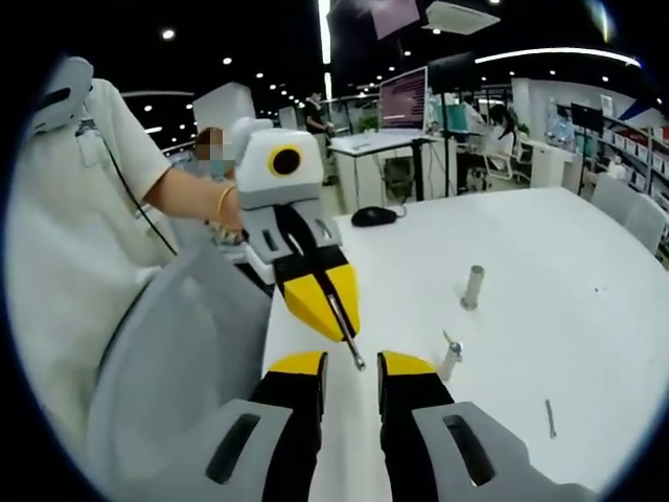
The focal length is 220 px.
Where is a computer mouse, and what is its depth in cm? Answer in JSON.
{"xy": [368, 217], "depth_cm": 52.1}
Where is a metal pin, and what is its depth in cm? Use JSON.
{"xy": [340, 316], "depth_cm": 13.1}
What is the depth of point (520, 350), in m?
0.196
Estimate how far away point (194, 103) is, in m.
3.016
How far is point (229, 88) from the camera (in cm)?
299.8
